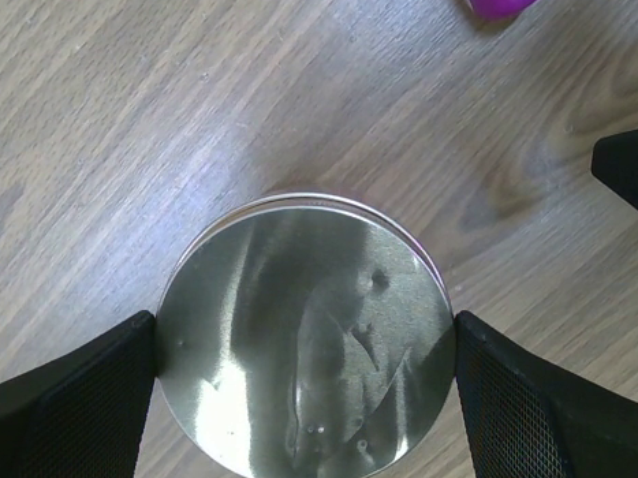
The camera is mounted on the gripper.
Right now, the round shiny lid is 14 millimetres from the gripper tips.
